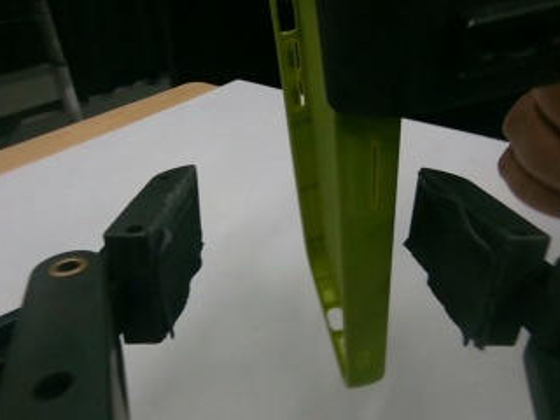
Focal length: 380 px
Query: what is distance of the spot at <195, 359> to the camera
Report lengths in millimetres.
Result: Roughly 213 mm from the viewpoint.
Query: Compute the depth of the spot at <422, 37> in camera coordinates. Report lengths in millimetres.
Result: 56 mm.
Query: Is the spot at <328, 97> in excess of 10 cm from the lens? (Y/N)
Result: N
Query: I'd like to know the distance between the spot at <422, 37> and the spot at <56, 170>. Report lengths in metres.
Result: roughly 0.399 m
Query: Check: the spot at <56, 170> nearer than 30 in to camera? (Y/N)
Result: Y
